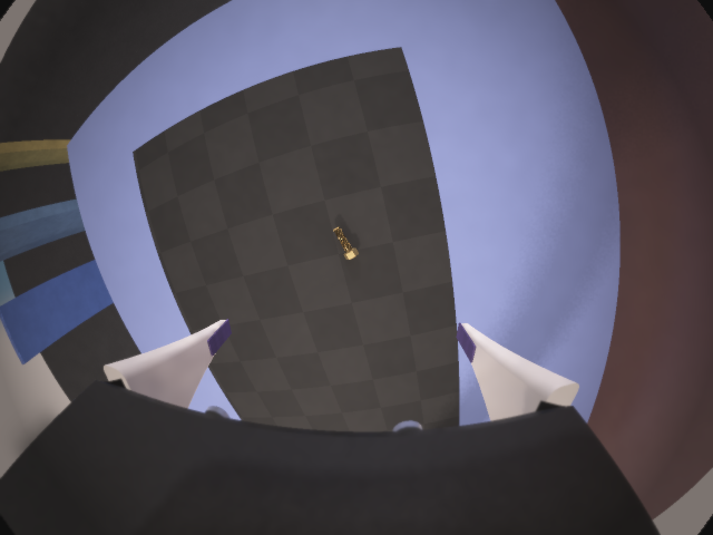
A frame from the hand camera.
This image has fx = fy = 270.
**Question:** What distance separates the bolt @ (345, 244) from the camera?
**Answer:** 26.6cm.

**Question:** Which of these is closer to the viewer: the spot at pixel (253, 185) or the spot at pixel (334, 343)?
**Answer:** The spot at pixel (253, 185).

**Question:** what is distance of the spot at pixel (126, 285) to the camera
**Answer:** 30.6cm.

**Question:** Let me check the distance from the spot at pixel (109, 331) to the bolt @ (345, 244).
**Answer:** 208.8cm.

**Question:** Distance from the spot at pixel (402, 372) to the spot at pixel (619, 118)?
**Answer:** 55.9cm.

